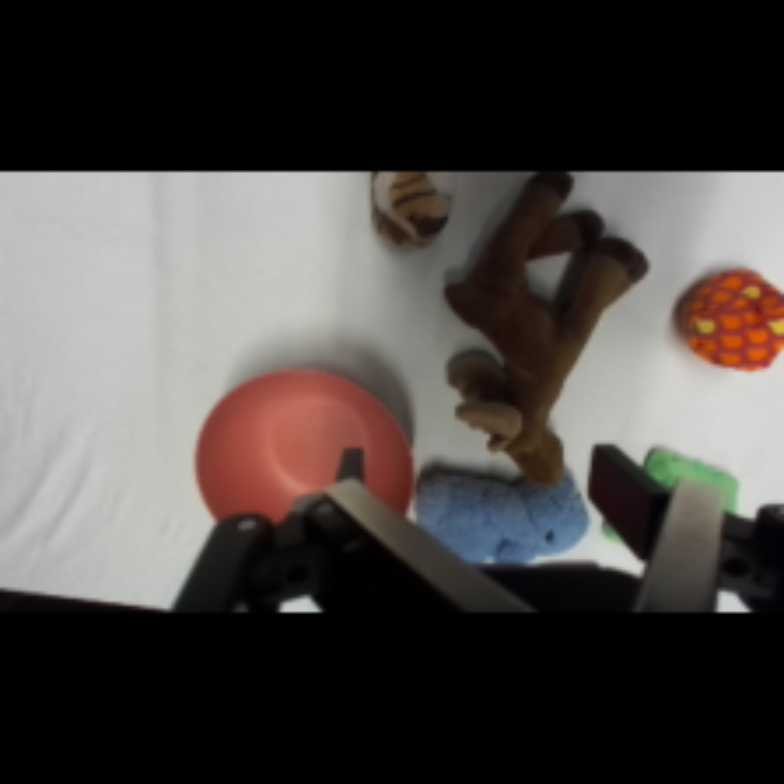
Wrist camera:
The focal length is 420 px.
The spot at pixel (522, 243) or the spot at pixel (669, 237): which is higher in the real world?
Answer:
The spot at pixel (522, 243)
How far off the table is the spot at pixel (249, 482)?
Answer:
About 21 mm
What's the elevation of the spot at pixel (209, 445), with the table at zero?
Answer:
About 51 mm
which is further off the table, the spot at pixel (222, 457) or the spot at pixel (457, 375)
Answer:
The spot at pixel (222, 457)
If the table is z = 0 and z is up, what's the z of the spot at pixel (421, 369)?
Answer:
About 0 mm
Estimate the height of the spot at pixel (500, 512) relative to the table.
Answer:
About 45 mm
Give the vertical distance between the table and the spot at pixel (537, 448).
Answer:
About 40 mm
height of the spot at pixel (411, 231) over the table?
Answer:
About 49 mm
